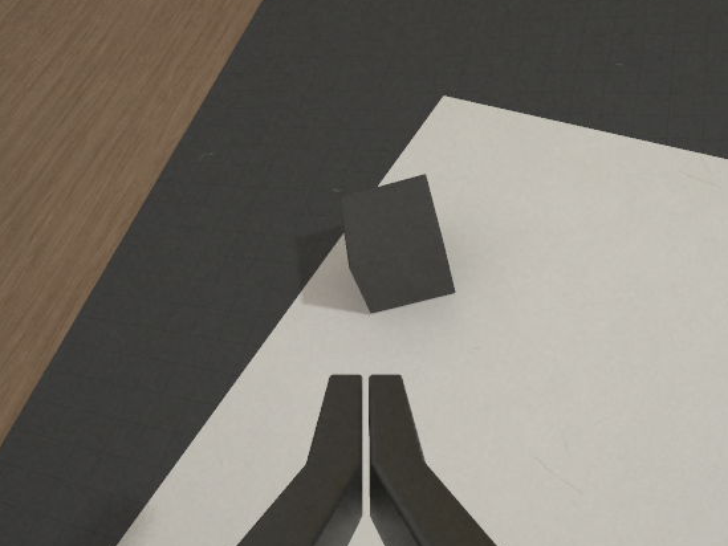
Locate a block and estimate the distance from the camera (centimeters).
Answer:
[395,244], 26.4 centimeters

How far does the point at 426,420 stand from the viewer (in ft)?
0.855

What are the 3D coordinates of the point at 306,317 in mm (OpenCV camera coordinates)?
(-28, 22, 306)

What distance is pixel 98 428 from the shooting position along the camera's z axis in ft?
0.985

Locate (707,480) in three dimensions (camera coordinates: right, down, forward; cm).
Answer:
(12.4, 7.5, 22.2)

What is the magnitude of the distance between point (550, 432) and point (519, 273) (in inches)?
3.05

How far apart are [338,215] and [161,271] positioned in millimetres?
104

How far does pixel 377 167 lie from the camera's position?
0.352 meters

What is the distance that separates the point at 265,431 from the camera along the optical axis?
10.89 inches

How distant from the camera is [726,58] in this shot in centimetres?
33.3

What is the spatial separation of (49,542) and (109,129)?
5.171ft

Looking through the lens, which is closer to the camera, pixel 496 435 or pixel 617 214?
pixel 496 435

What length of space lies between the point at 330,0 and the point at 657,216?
0.291 metres

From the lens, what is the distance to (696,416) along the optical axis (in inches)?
9.24

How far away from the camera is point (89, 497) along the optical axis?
28.1cm

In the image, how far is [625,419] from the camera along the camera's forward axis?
24.1cm
